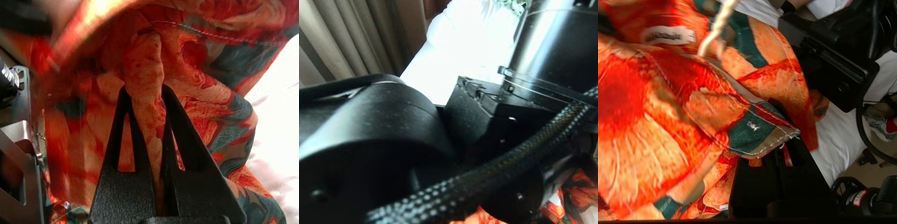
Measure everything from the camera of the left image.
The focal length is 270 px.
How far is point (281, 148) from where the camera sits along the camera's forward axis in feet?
1.204

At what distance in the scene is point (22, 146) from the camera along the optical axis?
53.8 cm

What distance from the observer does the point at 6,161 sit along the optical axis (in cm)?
41.2

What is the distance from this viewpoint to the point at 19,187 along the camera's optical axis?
0.440m

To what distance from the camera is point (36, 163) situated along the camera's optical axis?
0.533 metres

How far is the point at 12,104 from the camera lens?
2.051 ft

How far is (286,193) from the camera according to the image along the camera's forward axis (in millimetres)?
334

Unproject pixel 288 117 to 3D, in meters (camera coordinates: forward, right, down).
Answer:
(0.388, 0.193, 0.007)

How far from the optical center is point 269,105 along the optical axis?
40.7 centimetres

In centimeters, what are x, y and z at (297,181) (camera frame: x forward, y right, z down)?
(33.9, 17.7, 8.4)

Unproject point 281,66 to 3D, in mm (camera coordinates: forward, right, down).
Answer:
(432, 205, -72)

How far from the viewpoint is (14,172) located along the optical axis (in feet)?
1.426
